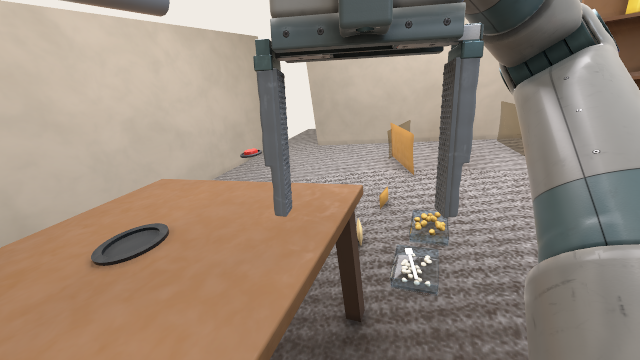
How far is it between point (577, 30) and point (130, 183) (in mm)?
2208

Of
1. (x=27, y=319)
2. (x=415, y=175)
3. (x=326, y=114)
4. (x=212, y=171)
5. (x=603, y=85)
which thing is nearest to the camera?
(x=603, y=85)

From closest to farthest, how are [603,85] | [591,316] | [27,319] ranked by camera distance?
[591,316] < [603,85] < [27,319]

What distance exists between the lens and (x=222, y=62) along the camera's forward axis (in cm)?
253.6

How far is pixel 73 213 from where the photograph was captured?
1515 millimetres

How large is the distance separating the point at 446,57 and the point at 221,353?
8.774 ft

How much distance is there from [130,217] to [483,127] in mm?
2702

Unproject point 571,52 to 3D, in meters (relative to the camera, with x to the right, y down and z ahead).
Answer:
(0.286, -0.145, 0.294)

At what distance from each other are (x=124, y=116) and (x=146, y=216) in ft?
4.703

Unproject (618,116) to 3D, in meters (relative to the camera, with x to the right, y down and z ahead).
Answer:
(0.234, -0.050, 0.203)

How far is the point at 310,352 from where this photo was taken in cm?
75.8

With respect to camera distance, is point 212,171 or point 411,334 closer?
point 411,334

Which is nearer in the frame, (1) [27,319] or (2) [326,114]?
(1) [27,319]

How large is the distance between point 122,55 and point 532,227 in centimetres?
256.2

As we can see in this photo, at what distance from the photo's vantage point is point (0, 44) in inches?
49.17

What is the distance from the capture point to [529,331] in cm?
16.6

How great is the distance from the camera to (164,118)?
2.009 meters

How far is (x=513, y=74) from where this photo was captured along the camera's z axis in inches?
13.16

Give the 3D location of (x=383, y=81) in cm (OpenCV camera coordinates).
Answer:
(63.1, -97.9, 256.8)

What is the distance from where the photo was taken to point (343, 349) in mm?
753

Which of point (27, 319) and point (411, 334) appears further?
point (411, 334)

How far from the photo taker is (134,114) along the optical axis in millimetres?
1809

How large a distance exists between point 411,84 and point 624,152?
2.557 m
